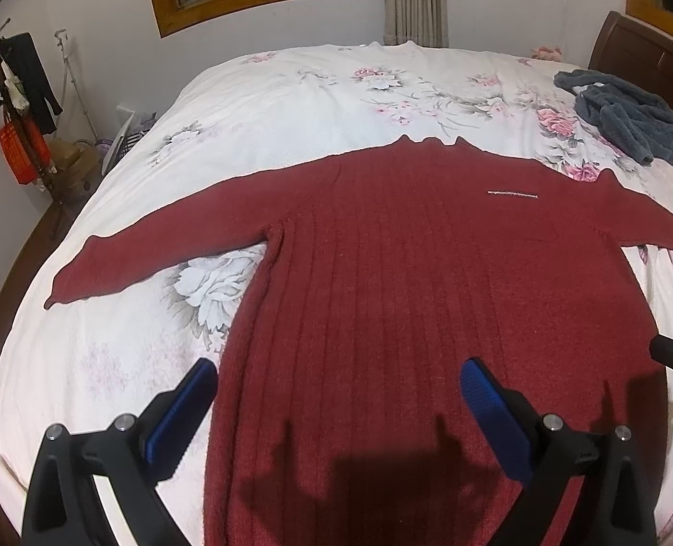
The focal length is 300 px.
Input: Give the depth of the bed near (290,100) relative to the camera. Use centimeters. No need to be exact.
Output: approximately 64 centimeters
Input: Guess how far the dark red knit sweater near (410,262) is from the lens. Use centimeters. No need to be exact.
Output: approximately 28 centimeters
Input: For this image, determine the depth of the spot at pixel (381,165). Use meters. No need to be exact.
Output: approximately 0.41 meters
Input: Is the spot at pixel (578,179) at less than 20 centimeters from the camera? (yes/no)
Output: no
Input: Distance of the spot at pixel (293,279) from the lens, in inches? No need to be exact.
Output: approximately 11 inches
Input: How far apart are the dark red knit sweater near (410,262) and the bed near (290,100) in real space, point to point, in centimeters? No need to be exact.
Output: approximately 58 centimeters
